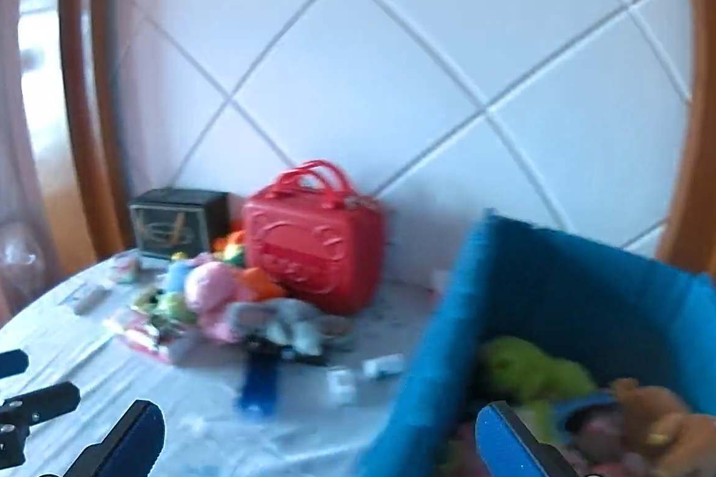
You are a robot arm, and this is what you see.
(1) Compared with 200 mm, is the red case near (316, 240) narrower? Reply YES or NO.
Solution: NO
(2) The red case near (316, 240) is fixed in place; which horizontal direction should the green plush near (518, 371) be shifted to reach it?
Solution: Left
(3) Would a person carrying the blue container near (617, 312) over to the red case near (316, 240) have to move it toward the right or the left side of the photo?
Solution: Left
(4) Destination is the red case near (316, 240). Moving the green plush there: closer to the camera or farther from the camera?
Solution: Farther
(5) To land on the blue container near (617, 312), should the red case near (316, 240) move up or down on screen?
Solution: Down
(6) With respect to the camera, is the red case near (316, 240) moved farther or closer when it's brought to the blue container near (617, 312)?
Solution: Closer
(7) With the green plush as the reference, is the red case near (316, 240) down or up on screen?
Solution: Up
